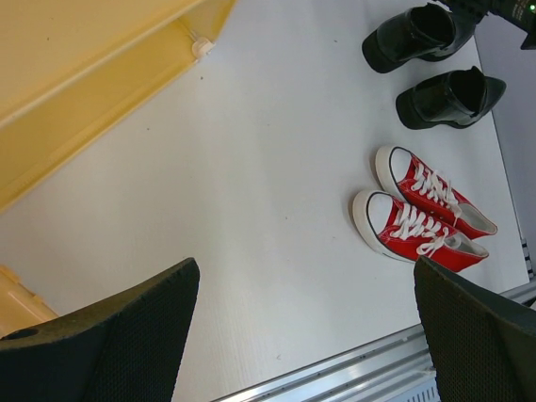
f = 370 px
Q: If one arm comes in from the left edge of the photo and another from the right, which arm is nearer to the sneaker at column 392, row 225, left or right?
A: right
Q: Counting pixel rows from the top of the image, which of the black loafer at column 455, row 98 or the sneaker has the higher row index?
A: the sneaker
